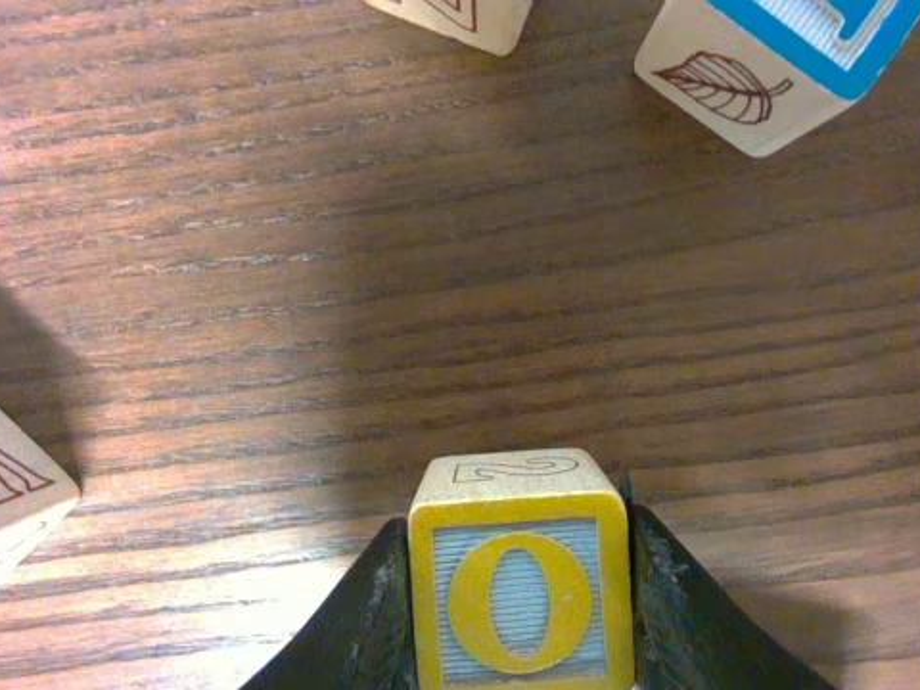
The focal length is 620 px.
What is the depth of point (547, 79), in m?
0.112
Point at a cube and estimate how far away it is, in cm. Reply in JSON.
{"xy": [765, 66], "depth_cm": 8.7}
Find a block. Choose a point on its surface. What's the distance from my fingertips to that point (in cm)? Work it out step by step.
Where the fingertips would meet: pixel (504, 570), depth ≈ 9.5 cm
Block: pixel (518, 514), depth ≈ 8.4 cm
Forward = object depth − fingertip depth = 8.4 − 9.5 = -1.1 cm
Right of the fingertips ≈ 0.2 cm
Down from the fingertips ≈ -1.2 cm
Distance = √(forward² + right² + down²) = √((-1.1)² + 0.2² + (-1.2)²) = 1.6 cm
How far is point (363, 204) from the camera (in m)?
0.112
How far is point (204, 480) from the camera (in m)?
0.112
